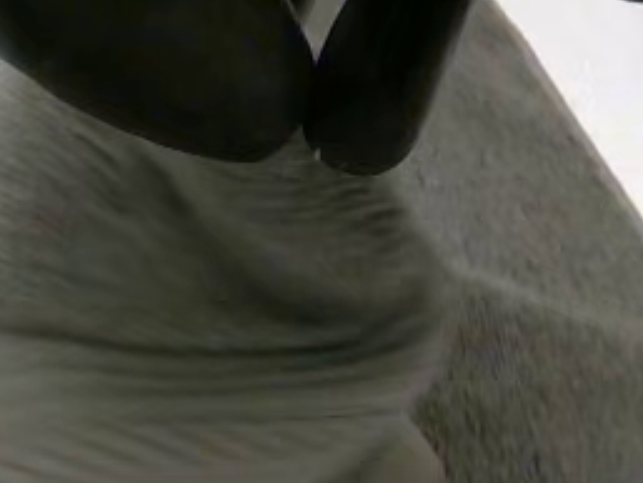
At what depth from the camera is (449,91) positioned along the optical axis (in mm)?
313

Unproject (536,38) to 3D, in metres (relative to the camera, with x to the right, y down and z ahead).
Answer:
(0.085, -0.080, 0.386)

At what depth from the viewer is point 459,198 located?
0.279 m

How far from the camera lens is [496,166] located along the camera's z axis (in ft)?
0.981

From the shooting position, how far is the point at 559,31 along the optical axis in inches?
15.68

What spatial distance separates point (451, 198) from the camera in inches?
10.92

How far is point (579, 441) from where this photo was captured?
0.244m

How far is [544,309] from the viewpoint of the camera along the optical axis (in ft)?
0.875

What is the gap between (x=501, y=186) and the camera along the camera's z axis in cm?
29.4

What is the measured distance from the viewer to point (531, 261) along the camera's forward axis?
10.90 inches
